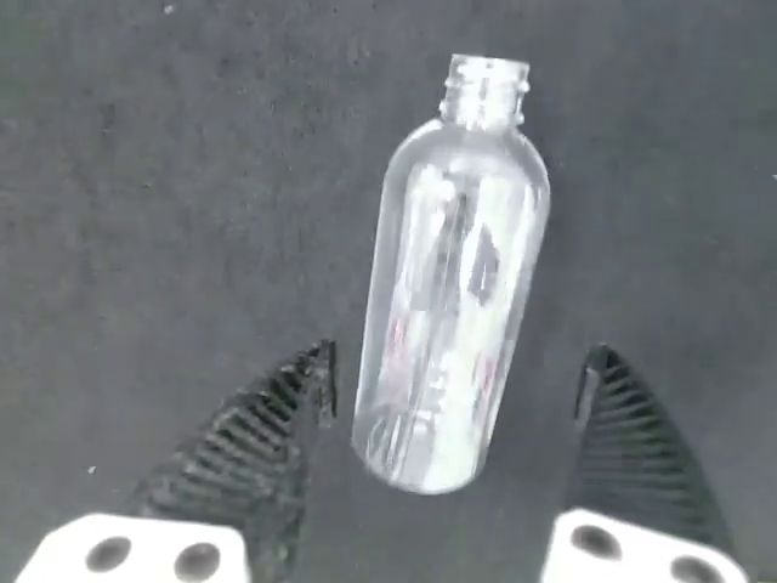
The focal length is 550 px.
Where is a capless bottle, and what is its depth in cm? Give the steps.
Location: (455, 269)
Edge pixels: (424, 493), (486, 57)
Apparent size = sqrt((486 - 424)**2 + (493 - 57)**2) = 440 px
Physical size ~ 11.6 cm
Distance = focal length * physical size / apparent size = 550 * 11.6 / 440 = 14.5 cm
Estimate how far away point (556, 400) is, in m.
0.191
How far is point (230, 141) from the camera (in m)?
0.156
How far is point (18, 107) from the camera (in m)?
0.153
